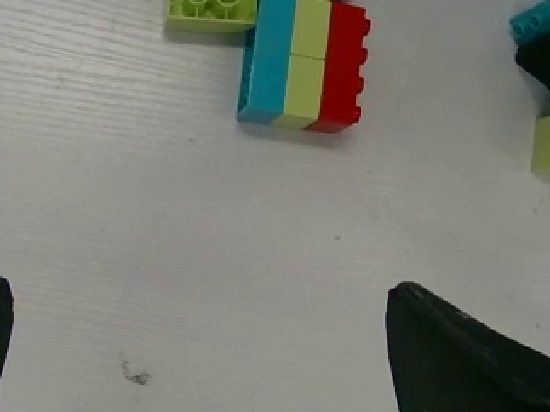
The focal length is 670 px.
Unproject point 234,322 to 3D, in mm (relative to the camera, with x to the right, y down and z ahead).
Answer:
(-22, 63, 359)

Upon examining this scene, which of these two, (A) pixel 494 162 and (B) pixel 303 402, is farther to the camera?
(A) pixel 494 162

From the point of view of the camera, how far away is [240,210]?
1.194 ft

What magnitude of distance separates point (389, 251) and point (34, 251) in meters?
0.194

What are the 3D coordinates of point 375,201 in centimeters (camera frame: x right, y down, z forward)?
(5.6, -0.2, 38.3)

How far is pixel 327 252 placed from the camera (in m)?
0.374

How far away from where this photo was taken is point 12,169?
0.337 m

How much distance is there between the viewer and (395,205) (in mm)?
386

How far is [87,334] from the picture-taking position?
340 mm

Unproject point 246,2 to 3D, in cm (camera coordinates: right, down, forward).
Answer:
(-1.6, -10.8, 35.4)

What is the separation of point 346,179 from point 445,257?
74mm

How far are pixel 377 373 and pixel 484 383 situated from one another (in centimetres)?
29.2

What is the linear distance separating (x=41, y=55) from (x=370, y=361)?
0.803 ft

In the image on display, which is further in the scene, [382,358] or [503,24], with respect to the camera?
[503,24]

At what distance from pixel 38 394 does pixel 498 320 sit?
26.1 centimetres

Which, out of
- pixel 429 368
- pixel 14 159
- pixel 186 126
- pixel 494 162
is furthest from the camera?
pixel 494 162

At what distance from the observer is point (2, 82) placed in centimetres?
33.8

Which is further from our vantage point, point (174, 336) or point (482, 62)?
point (482, 62)

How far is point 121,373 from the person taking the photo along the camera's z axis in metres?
0.343

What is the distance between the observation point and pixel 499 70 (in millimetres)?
407

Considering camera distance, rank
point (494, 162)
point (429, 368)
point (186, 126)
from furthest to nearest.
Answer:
point (494, 162) > point (186, 126) > point (429, 368)

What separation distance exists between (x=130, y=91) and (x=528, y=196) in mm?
240

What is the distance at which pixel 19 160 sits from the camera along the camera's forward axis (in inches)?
13.30
